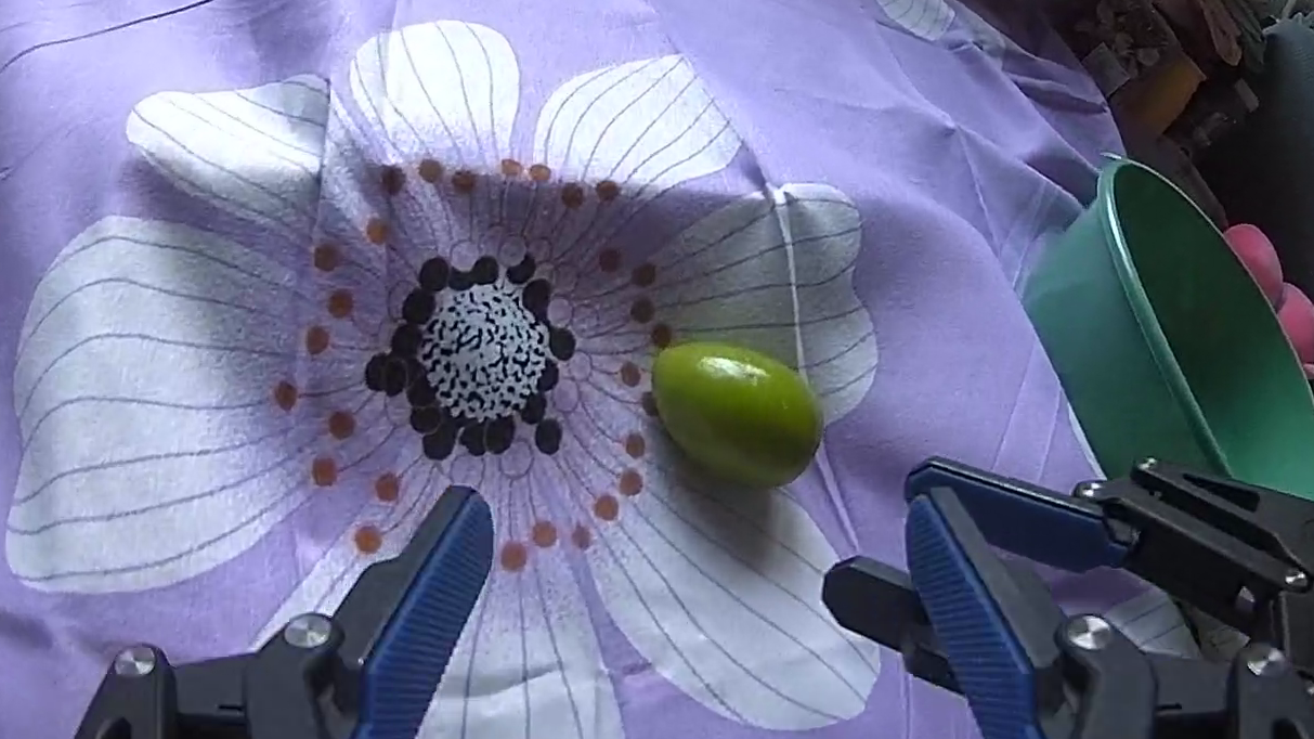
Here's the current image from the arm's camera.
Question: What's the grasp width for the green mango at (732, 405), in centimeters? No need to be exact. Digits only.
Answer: 3

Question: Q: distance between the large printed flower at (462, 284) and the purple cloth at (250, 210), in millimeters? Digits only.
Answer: 53

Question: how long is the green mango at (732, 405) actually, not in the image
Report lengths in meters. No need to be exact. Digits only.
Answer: 0.04

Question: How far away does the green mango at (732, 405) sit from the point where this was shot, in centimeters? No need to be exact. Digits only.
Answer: 15

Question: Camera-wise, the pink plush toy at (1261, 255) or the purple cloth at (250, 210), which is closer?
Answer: purple cloth

